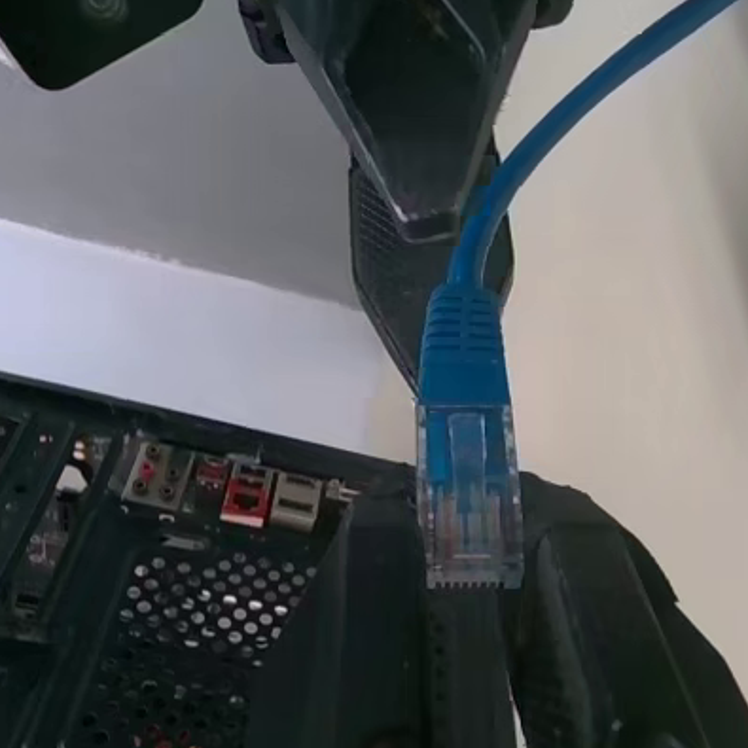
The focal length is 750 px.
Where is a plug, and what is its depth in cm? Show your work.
Location: (468, 493)
Endpoints: (418, 440), (512, 434)
Apparent size = sqrt((512 - 418)^2 + (440 - 434)^2) = 94 px
Physical size: about 1.1 cm
Depth = focal length * physical size / apparent size = 750 * 1.1 / 94 = 8.8 cm
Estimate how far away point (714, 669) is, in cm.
6.5
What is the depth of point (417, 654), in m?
0.063
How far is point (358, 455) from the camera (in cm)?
38.0
